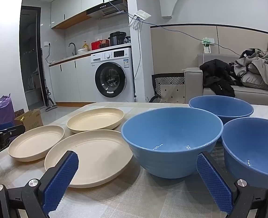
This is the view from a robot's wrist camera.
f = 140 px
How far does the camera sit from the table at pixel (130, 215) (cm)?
16.9 centimeters

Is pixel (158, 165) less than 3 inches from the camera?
No

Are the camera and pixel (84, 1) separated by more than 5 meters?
No

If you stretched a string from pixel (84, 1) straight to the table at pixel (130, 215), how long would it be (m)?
3.023 meters

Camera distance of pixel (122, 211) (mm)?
178 millimeters

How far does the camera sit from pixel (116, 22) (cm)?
233.7 centimeters

